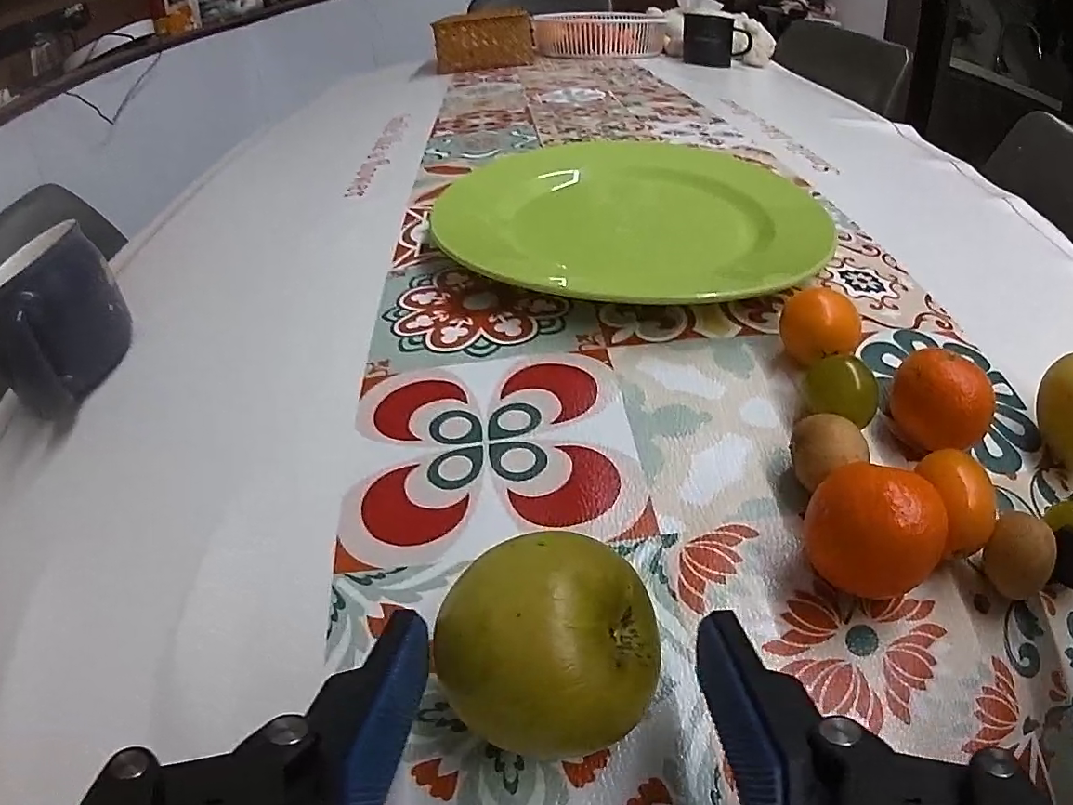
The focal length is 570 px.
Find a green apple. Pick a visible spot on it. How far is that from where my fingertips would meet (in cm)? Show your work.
Where the fingertips would meet: pixel (561, 624), depth ~ 13.1 cm
Green apple: pixel (548, 644), depth ~ 10.2 cm
Forward = object depth - fingertip depth = 10.2 - 13.1 = -2.9 cm
Right of the fingertips ~ -0.2 cm
Down from the fingertips ~ -0.4 cm
Straight-line distance = sqrt(forward**2 + right**2 + down**2) = sqrt((-2.9)**2 + (-0.2)**2 + (-0.4)**2) = 2.9 cm
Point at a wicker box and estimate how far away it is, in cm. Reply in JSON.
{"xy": [481, 38], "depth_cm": 71.3}
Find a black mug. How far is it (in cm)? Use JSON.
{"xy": [709, 38], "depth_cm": 71.7}
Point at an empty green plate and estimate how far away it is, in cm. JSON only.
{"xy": [632, 219], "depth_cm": 29.8}
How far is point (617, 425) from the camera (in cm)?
19.9
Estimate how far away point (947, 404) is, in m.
0.16
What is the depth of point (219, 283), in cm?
30.0
